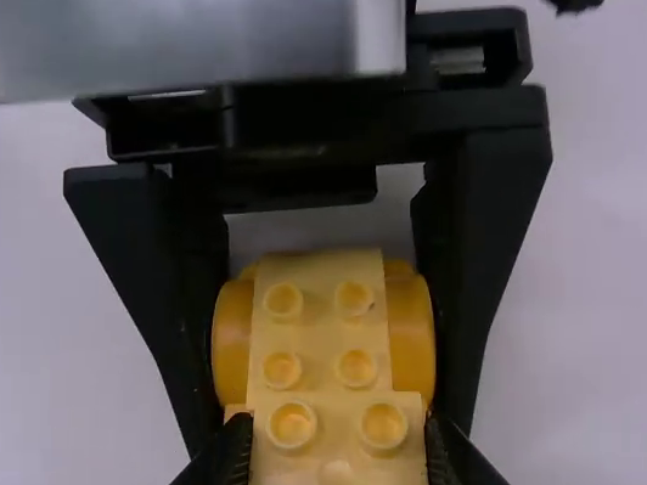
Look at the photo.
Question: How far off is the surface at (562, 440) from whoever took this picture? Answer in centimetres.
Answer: ~12.7 centimetres

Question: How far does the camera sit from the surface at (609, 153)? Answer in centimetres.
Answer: ~18.2 centimetres

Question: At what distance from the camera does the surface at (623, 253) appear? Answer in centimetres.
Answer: ~15.8 centimetres

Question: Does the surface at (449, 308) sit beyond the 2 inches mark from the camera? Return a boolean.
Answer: True

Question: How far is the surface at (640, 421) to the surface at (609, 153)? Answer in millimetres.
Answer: ~102 millimetres

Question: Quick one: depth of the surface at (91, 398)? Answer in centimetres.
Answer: ~14.3 centimetres

